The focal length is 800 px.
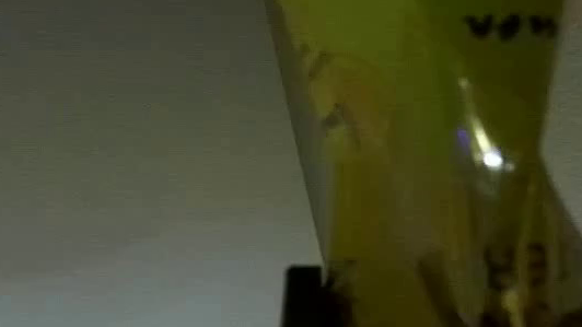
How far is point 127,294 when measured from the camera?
1.705 feet

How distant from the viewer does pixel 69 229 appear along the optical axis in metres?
0.508

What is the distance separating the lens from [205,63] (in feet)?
1.854

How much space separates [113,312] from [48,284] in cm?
4.4

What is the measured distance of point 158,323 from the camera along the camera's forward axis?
526 mm

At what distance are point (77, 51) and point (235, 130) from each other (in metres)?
0.117

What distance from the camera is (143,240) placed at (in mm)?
529

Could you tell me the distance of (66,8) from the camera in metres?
0.527

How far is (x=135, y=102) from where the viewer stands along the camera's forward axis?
0.540 metres

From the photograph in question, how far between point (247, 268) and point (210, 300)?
36 millimetres

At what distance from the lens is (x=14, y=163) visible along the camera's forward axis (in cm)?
50.1

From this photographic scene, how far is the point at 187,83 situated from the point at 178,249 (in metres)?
0.114

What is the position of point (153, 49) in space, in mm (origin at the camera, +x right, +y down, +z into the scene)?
(-91, -76, 550)

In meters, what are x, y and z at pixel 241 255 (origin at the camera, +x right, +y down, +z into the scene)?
(-0.035, 0.065, 0.560)

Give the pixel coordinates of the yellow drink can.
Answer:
(419, 129)
